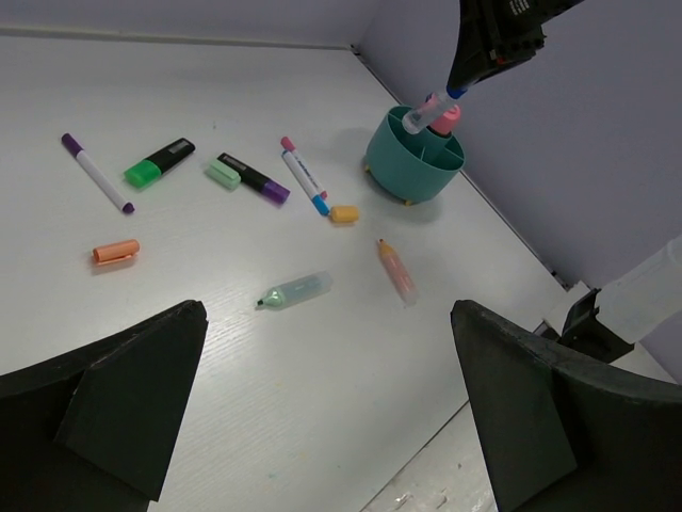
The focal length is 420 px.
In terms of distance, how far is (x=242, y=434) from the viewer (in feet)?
1.24

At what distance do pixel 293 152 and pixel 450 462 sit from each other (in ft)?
1.53

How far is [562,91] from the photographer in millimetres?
730

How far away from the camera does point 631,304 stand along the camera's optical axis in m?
0.47

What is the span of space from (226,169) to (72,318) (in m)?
0.26

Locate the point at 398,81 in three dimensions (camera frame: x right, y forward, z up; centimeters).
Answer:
(12.5, 95.9, 41.6)

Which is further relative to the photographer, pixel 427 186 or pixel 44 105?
pixel 427 186

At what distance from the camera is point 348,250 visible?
572 millimetres

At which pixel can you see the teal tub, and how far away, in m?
[410,176], 0.631 m

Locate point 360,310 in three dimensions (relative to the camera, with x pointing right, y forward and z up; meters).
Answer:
(0.021, 0.522, -0.061)

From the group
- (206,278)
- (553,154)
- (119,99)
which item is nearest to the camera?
(206,278)

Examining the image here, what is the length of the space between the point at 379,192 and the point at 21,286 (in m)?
0.48

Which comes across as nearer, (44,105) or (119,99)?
(44,105)

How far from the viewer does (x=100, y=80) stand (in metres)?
0.55

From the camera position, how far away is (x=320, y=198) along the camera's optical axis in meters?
0.60

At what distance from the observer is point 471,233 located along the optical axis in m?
0.73

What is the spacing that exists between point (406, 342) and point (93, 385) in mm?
465

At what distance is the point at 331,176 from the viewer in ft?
2.12
